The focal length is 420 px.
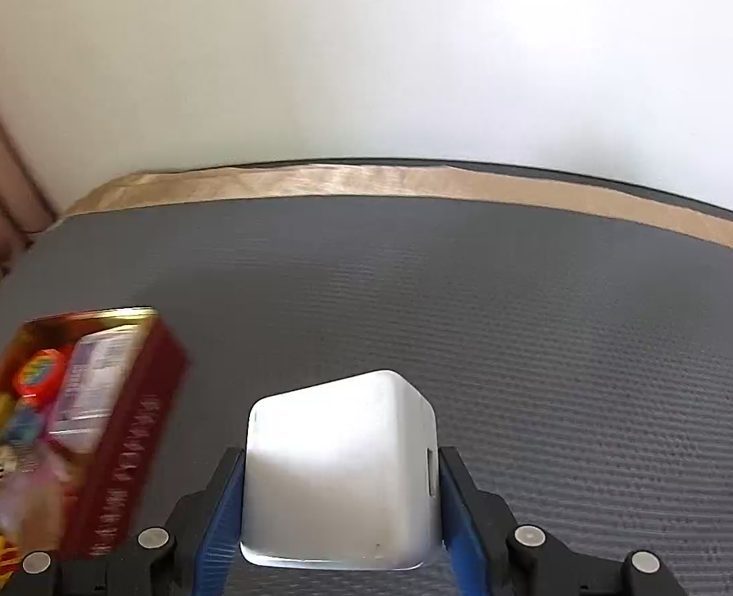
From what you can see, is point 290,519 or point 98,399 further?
point 98,399

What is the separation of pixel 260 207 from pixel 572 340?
0.991 ft

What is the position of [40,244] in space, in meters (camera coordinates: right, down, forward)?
(-0.486, -0.099, 0.480)

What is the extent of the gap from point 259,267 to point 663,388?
0.299m

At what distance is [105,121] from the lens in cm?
50.3

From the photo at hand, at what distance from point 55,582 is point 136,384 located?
189 mm

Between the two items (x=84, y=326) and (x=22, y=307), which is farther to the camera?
(x=22, y=307)

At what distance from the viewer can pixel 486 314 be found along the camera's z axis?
25.3cm

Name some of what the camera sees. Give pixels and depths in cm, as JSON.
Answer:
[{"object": "red tin", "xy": [128, 439], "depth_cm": 19.9}, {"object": "tan strip", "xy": [411, 179], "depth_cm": 37.8}, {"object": "white cube", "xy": [340, 466], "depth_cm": 9.2}, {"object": "grey textured mat", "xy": [580, 365], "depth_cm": 21.5}]

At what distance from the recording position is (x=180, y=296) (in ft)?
1.042

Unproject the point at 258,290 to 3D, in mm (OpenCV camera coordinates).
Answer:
(-80, -7, 303)

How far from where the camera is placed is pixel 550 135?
351mm

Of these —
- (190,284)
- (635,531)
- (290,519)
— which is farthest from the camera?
(190,284)

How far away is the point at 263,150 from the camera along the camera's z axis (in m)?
0.465

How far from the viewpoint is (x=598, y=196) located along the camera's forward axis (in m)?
0.327

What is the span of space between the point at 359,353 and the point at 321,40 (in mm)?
315

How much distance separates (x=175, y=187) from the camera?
0.473 meters

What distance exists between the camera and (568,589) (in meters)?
0.051
